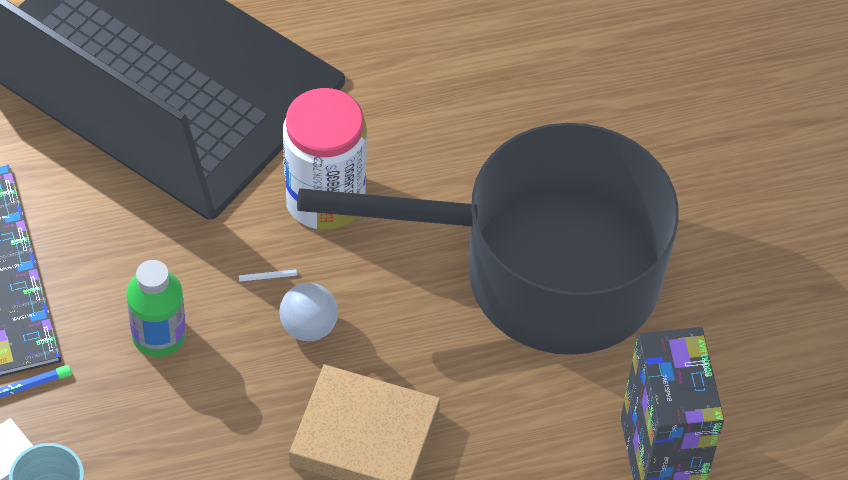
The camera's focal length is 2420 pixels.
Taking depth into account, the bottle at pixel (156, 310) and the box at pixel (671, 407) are 0.5 m apart.
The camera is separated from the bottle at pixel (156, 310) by 2.3 m.
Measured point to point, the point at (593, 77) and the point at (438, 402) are 0.4 m apart.
